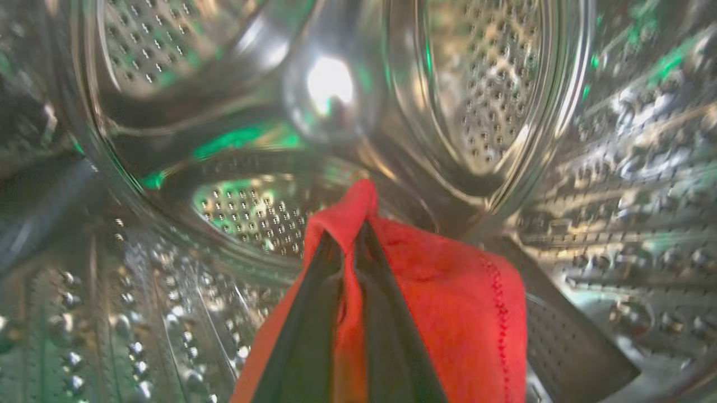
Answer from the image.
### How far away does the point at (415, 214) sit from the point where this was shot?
~0.321 meters

